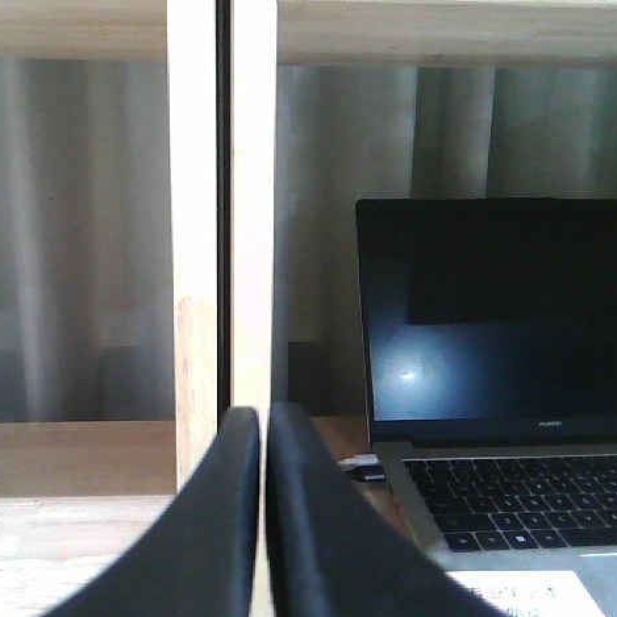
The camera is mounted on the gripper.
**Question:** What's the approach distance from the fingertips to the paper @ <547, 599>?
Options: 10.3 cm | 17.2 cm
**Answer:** 17.2 cm

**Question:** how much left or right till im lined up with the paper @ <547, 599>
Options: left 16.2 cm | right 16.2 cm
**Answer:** right 16.2 cm

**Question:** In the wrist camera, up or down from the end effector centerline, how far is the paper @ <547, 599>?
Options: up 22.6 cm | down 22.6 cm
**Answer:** down 22.6 cm

